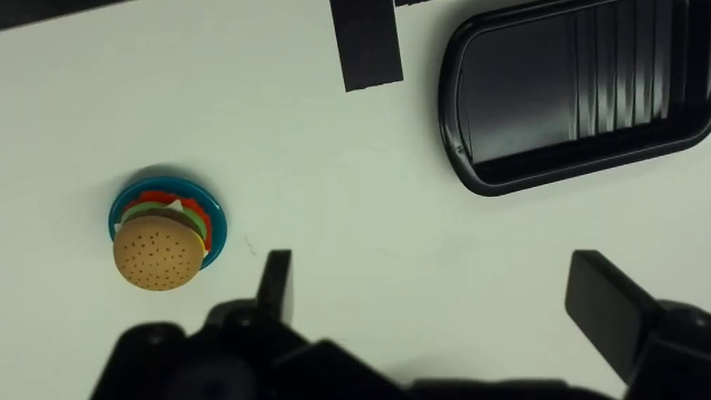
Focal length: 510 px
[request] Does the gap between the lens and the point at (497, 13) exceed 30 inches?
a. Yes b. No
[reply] b
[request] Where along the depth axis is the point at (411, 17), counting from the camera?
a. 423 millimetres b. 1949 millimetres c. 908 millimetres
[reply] a
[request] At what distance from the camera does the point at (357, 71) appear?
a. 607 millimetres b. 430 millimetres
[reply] b
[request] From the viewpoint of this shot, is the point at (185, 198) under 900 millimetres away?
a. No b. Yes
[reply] b
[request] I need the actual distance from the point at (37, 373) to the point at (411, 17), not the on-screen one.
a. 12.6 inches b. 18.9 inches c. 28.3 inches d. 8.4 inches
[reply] b
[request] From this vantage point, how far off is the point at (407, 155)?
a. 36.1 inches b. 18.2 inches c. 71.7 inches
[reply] b
